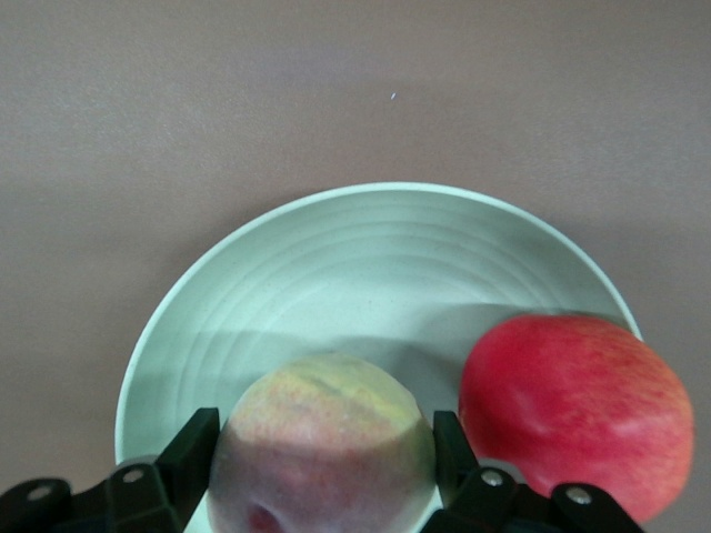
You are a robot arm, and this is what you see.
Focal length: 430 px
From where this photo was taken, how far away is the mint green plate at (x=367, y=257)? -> 0.184 m.
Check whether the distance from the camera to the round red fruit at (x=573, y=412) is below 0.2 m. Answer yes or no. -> Yes.
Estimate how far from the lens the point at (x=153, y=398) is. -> 0.179 m.
